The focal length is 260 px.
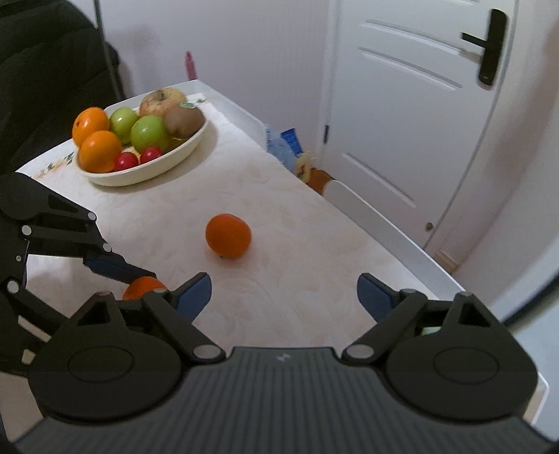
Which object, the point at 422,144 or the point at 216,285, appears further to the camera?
the point at 422,144

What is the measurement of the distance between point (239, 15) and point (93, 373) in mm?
1082

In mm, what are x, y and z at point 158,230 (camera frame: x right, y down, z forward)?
(-115, 15, 222)

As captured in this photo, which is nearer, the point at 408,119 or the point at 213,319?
the point at 213,319

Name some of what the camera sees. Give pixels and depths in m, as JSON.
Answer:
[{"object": "white fruit bowl", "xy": [139, 178], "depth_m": 0.252}]

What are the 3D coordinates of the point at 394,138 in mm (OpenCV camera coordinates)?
(484, -331, 1014)

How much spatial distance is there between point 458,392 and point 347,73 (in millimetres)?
1265

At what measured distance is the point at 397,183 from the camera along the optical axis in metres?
1.11

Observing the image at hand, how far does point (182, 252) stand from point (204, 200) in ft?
0.21

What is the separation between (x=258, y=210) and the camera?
243mm

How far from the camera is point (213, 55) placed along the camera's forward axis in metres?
0.83

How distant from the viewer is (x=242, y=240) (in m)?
0.19

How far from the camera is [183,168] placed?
0.945 ft

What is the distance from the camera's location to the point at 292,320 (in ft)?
0.56

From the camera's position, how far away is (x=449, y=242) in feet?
3.19

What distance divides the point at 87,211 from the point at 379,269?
224 millimetres

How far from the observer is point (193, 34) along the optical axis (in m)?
0.72

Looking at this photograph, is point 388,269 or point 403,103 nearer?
point 388,269
